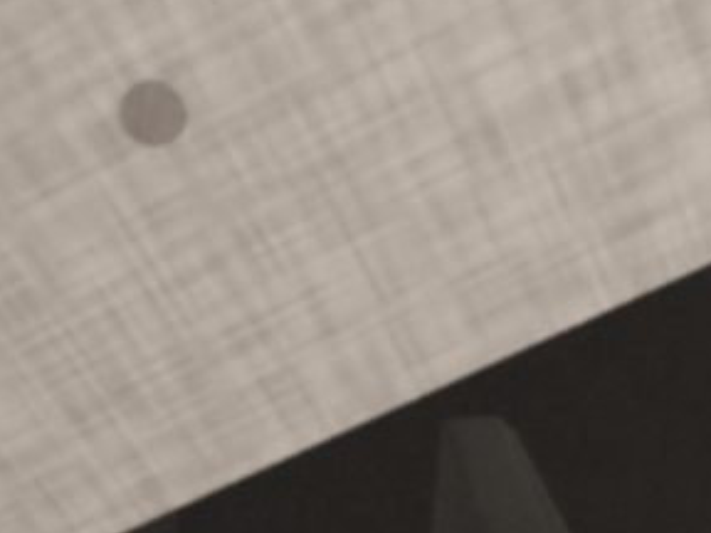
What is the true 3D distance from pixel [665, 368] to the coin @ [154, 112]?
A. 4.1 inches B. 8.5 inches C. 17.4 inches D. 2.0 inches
C
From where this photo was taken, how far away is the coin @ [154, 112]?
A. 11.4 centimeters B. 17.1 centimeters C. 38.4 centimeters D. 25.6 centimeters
D
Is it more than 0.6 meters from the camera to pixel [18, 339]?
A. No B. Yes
A
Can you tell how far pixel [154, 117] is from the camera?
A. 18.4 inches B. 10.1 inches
B
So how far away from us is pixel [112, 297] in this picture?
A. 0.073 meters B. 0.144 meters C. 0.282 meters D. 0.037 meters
C
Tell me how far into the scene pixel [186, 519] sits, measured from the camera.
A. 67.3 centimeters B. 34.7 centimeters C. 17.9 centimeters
A
